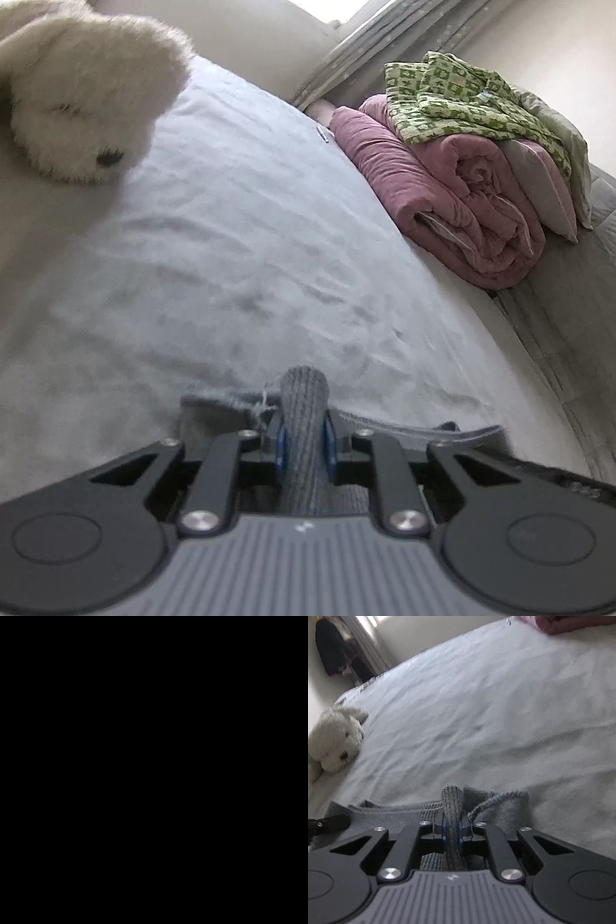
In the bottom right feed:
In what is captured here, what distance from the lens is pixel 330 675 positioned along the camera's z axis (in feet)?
5.897

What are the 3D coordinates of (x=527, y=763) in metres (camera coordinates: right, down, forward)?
(0.064, -0.006, 0.194)

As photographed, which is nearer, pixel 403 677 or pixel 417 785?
pixel 417 785

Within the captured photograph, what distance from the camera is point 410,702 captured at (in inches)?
19.09

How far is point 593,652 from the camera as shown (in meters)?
0.277

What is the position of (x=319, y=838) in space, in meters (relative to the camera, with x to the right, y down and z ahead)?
(-0.187, 0.092, 0.215)

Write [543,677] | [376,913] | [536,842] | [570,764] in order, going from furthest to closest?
[543,677]
[570,764]
[536,842]
[376,913]

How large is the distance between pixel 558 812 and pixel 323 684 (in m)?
2.440

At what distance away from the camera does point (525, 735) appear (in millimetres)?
222

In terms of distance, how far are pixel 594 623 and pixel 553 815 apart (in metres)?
0.564

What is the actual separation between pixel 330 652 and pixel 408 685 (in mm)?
1881

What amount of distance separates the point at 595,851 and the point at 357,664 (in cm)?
258.7

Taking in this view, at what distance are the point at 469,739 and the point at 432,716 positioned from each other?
5.23 inches

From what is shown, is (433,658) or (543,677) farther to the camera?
(433,658)

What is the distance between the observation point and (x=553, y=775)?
0.560 feet

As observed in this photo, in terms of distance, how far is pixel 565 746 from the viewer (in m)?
0.185

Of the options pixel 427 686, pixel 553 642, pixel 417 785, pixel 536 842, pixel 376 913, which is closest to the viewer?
pixel 376 913

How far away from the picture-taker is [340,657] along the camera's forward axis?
1.708 meters

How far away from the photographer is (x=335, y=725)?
372 mm

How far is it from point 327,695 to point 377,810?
2248 mm

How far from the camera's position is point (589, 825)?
0.127m

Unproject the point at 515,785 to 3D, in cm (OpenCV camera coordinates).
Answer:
(4.9, 1.4, 18.4)

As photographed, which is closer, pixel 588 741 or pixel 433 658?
pixel 588 741
